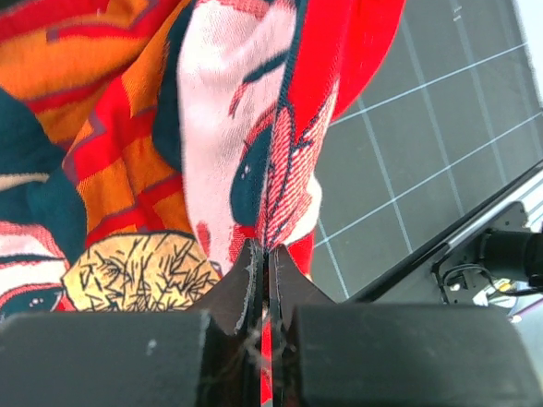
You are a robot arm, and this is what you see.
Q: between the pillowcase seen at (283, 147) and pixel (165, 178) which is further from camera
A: pixel (165, 178)
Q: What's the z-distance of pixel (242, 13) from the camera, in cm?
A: 17.9 centimetres
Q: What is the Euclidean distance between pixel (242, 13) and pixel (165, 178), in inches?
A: 6.2 inches
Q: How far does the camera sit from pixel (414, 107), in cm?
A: 44.2 centimetres
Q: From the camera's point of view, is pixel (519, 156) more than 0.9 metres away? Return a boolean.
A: false
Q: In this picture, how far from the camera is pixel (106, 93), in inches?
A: 9.8 inches
